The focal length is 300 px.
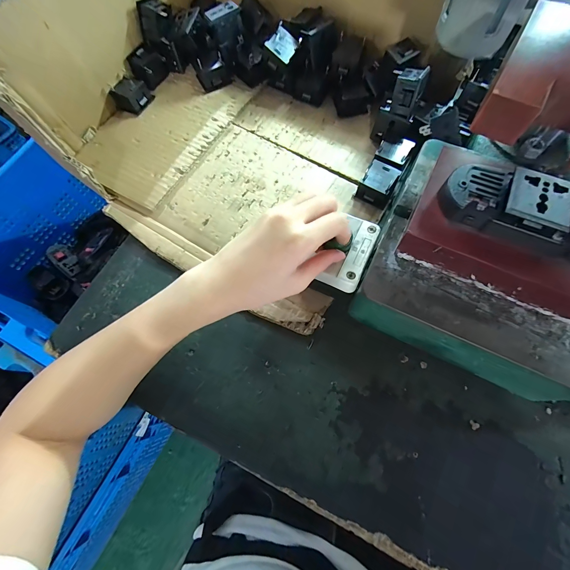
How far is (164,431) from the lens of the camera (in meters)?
0.858

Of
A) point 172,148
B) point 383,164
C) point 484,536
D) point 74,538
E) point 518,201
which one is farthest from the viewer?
point 74,538

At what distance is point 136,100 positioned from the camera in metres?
0.393

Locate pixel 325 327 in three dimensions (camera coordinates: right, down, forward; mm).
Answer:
(41, 44, 301)

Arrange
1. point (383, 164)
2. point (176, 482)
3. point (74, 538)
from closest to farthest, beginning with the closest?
point (383, 164) → point (74, 538) → point (176, 482)

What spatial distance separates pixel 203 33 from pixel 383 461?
54.0 centimetres

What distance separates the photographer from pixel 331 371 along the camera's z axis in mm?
288

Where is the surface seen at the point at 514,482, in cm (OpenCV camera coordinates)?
(19.4, 16.7, 25.0)

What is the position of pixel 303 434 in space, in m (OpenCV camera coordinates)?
(0.017, 0.135, 0.268)

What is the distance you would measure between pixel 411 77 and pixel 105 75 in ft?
1.223

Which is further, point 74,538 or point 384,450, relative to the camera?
point 74,538

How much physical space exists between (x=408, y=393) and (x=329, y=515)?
0.124 meters

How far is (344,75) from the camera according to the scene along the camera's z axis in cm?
37.4

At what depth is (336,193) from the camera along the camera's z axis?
0.355m

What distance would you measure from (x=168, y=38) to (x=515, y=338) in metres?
0.520

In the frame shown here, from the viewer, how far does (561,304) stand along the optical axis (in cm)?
21.4

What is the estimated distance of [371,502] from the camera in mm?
249

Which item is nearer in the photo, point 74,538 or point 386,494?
point 386,494

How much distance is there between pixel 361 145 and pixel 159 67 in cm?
29.8

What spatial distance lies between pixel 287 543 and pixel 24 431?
28.0 cm

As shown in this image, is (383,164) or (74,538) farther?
(74,538)

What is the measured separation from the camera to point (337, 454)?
0.863 ft

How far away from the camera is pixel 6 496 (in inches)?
8.01
